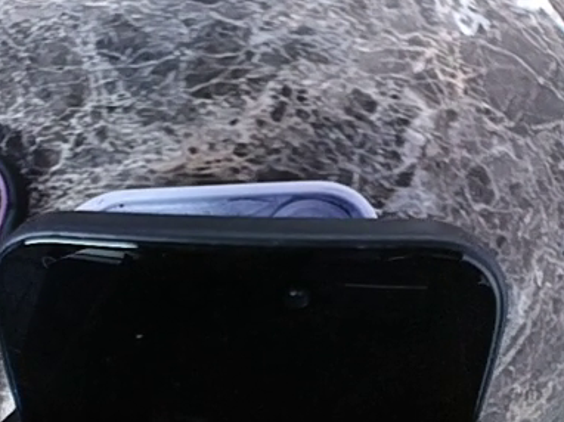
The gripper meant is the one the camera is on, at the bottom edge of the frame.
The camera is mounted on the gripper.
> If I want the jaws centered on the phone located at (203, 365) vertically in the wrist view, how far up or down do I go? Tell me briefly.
About 3.0cm up.
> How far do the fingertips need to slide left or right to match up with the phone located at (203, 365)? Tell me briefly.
0.5cm to the left, more or less.
